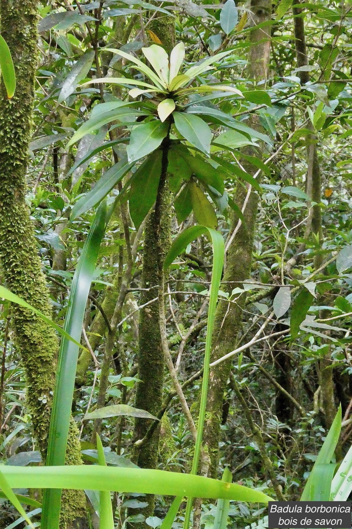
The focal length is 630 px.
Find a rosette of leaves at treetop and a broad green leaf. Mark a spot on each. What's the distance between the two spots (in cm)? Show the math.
Rosette of leaves at treetop: pixel (168, 137), depth ~ 167.0 cm
Broad green leaf: pixel (324, 452), depth ~ 158.9 cm
Gap across the image ~ 89.5 cm
Depth gap = 167.0 - 158.9 = 8.1 cm
Total distance = sqrt(gap across the image**2 + depth gap**2) = sqrt(89.5**2 + 8.1**2) = 89.9 cm
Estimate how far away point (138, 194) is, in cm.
184.0
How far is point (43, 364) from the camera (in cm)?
175.9
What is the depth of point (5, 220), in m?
1.776
